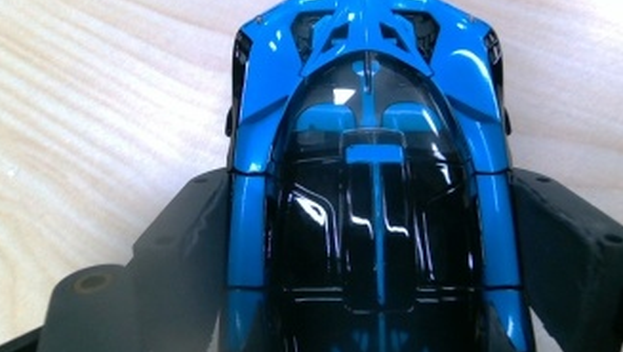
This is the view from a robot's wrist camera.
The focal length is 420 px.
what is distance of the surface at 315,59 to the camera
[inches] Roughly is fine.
Approximately 4 in.

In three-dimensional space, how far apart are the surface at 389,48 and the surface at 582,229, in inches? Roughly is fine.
Estimated: 2 in.

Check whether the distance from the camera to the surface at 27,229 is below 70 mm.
No

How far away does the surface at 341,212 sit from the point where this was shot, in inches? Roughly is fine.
Maybe 3 in.

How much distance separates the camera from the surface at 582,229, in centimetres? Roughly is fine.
Roughly 6 cm from the viewpoint.

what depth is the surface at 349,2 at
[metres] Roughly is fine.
The surface at 349,2 sits about 0.09 m away.

